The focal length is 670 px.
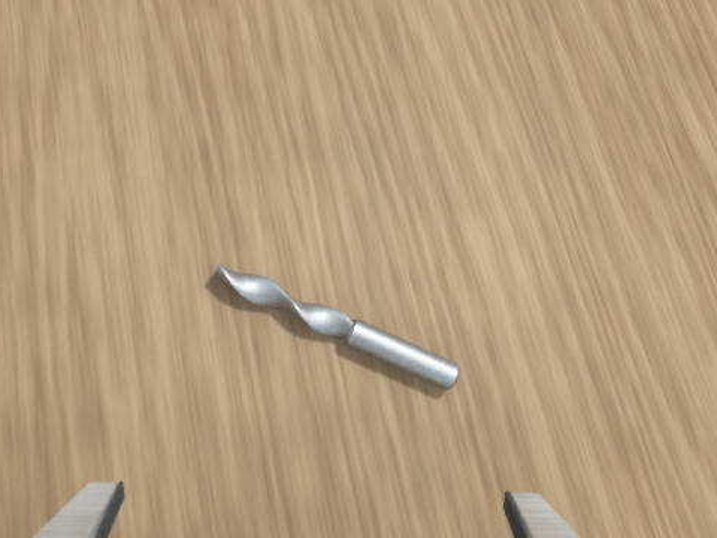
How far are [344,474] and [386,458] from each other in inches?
0.62

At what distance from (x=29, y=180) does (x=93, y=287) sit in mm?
47

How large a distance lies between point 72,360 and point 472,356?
0.14 m

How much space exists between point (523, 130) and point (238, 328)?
151 mm

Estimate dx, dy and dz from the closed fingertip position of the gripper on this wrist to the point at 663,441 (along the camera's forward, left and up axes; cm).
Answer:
(11.3, -12.5, -1.5)

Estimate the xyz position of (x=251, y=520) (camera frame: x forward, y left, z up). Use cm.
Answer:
(21.3, 3.4, -8.1)

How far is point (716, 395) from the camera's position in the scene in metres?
0.27

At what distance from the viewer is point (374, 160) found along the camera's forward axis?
0.27 meters

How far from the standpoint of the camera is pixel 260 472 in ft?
0.72

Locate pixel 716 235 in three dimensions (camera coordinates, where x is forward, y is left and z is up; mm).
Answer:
(300, -154, 15)

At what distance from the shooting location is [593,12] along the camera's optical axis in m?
0.33

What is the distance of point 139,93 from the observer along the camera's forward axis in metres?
0.25

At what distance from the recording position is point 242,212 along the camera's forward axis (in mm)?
247

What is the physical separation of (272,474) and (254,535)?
20mm

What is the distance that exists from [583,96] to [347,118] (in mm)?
112

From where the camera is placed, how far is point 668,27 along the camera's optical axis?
336mm

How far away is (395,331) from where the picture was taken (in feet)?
0.81

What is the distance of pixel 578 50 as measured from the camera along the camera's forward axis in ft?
1.04

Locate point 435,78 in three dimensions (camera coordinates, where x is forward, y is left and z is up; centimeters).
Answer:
(29.0, -3.3, 8.2)
